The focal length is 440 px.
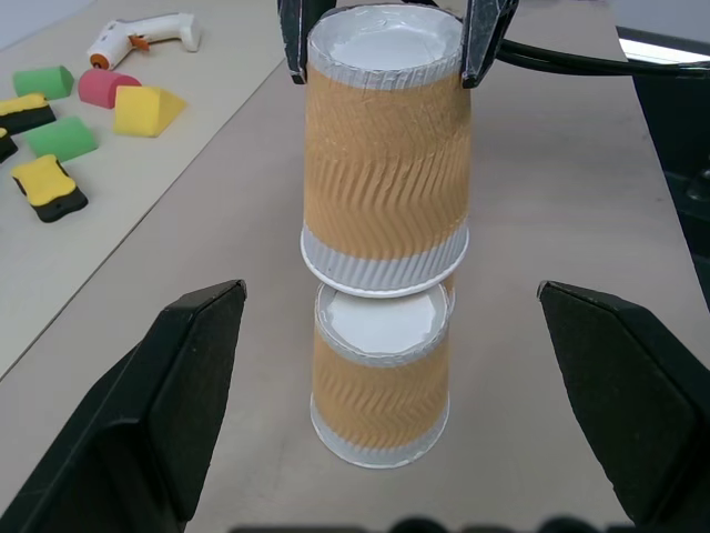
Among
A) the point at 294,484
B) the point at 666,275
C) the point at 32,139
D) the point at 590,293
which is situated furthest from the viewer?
the point at 32,139

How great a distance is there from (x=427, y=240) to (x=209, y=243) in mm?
215

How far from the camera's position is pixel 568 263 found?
11.38 inches

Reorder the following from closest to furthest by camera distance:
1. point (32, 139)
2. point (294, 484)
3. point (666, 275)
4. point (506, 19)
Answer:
point (506, 19)
point (294, 484)
point (666, 275)
point (32, 139)

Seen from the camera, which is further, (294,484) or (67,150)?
(67,150)

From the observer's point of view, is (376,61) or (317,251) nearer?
(376,61)

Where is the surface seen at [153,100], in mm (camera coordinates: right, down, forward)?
(-194, -163, 426)

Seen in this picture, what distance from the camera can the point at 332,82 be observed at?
0.390ft

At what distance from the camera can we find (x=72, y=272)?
0.31 metres

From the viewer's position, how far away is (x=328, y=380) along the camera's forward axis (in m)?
0.18

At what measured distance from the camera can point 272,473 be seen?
207mm

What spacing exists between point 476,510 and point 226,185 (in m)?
0.29

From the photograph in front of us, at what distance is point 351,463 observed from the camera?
0.682 ft

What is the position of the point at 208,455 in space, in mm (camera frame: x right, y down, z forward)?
(-26, 33, 78)

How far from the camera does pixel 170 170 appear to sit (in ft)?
1.27

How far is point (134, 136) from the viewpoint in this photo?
43.1 centimetres

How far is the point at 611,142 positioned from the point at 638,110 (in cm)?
7.2

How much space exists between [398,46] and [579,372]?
97 mm

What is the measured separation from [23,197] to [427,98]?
0.40 meters

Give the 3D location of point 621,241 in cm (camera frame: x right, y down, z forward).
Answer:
(18.5, -1.8, 30.1)

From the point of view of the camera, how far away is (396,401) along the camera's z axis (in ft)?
0.57

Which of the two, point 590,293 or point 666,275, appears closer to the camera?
point 590,293

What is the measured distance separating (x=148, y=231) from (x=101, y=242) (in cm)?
3.4
